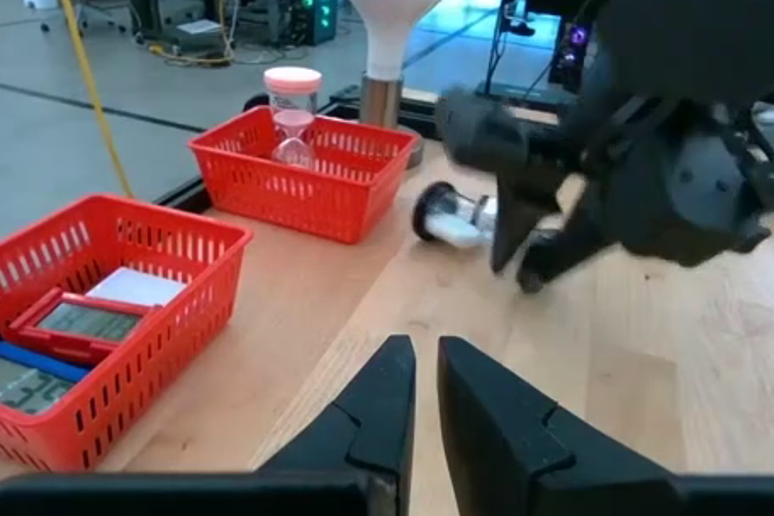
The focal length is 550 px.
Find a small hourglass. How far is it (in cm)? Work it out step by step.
Position in the image: (448, 216)
Endpoints: (448, 243), (459, 193)
Size in pixels = √((459 - 448)² + (243 - 193)²) = 51 px
Actual size ≈ 3.9 cm
Distance from the camera = focal length · actual size / size in pixels = 550 · 3.9 / 51 = 42.1 cm
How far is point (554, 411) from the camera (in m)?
0.073
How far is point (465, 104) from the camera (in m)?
0.250
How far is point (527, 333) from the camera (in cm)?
33.0
